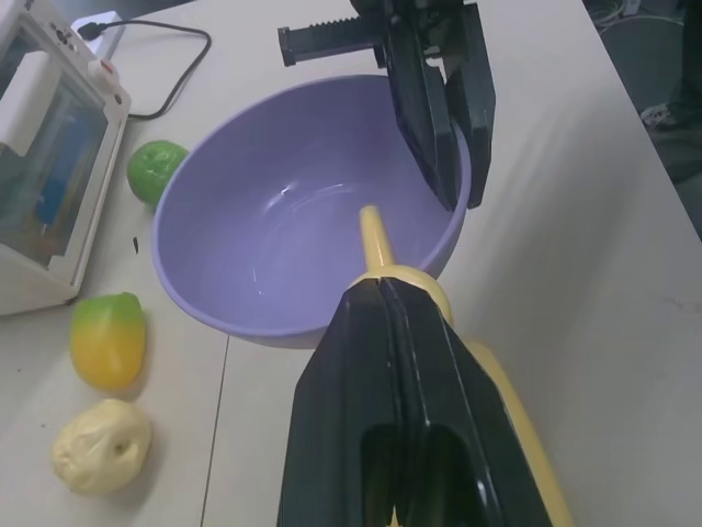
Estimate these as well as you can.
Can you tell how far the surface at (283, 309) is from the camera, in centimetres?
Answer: 19 centimetres
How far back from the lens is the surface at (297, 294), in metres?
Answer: 0.19 metres
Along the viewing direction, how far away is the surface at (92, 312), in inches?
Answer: 14 inches
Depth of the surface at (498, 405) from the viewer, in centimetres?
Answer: 6 centimetres
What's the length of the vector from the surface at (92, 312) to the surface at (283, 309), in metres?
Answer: 0.23 metres
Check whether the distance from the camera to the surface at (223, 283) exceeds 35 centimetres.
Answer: No
